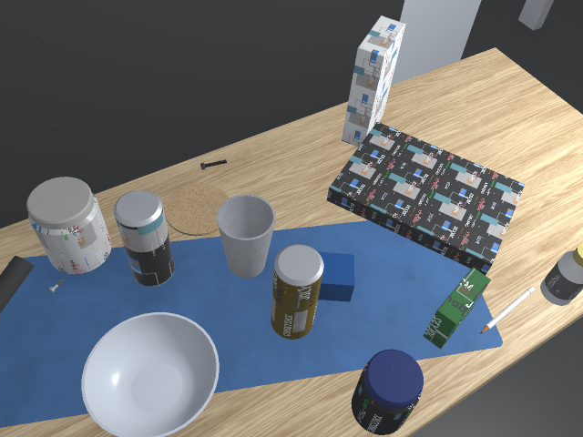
The bowl at column 150, row 375 has a depth from the camera of 63.3 cm.
The pen at column 507, row 309 sits 70.8 cm from the camera.
Of pixel column 443, row 45 and the bottle at column 571, row 274, the one with the larger depth is pixel column 443, row 45.
From the lens, the cup at column 246, row 224 is about 71.8 cm away.
From where the picture was taken, pixel column 250, row 175 is about 83.8 cm away.
